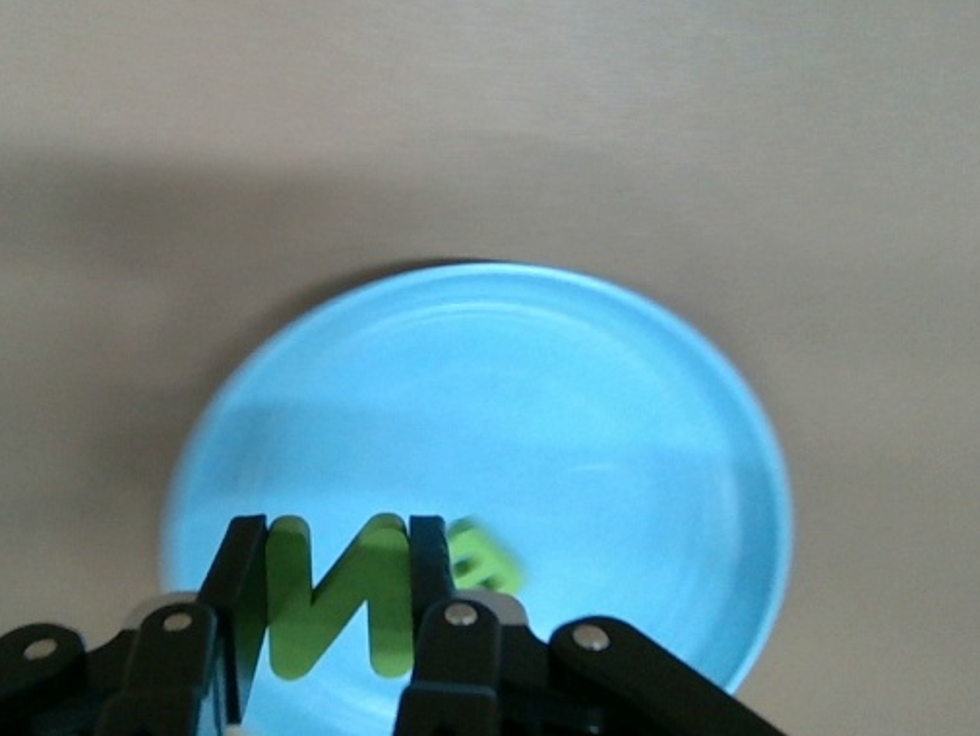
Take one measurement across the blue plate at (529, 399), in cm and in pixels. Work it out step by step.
Actual size: about 18.9 cm
Edge pixels: (213, 401), (789, 505)
Size in the image = sqrt((789 - 213)^2 + (505 - 401)^2) = 585 px
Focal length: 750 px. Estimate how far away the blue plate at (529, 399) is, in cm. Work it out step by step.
Distance from the camera = focal length * actual size / size in the image = 750 * 18.9 / 585 = 24.2 cm
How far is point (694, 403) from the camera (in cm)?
23.8
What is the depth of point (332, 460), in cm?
25.1
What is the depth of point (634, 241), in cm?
24.1
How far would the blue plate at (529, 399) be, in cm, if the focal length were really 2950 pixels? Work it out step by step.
Distance from the camera = focal length * actual size / size in the image = 2950 * 18.9 / 585 = 95.3 cm
